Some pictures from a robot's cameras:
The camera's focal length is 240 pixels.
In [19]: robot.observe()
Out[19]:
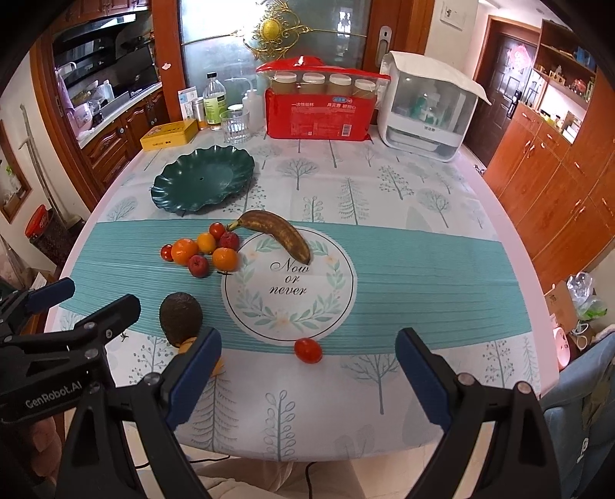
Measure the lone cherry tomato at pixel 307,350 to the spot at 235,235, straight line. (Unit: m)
That's roughly 0.210 m.
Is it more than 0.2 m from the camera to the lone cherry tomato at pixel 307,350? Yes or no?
yes
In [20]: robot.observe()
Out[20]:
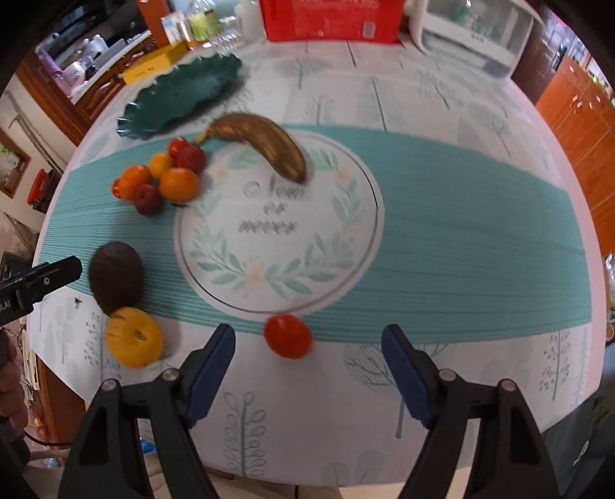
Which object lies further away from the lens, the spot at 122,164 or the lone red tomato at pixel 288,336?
Farther: the spot at 122,164
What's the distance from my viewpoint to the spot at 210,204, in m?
The depth is 0.215 m.
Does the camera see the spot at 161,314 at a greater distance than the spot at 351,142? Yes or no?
no
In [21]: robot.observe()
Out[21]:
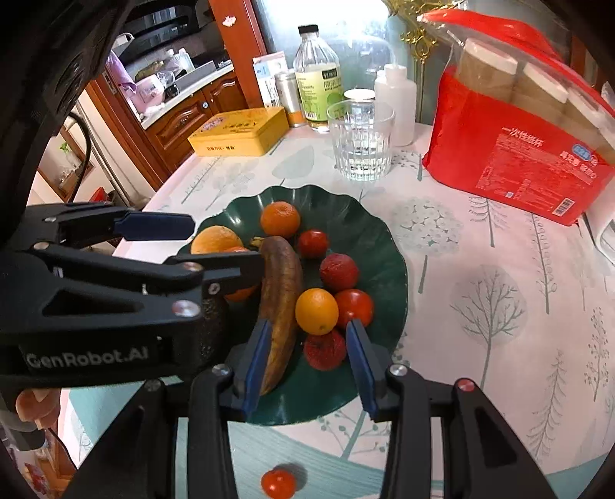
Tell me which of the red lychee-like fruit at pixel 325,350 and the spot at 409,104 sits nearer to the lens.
The red lychee-like fruit at pixel 325,350 is nearer.
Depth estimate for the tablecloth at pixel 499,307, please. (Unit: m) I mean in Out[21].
About 0.172 m from the camera.
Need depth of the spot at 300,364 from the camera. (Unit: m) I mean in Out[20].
Its depth is about 0.171 m.
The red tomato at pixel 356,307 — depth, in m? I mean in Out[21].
The camera is 0.173 m from the red tomato at pixel 356,307.
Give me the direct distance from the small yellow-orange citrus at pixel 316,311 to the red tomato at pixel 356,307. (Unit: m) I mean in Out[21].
My estimate is 0.034 m.
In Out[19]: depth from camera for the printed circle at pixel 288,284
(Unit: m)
It's roughly 0.346 m from the lens.
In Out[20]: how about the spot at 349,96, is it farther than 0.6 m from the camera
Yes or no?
no
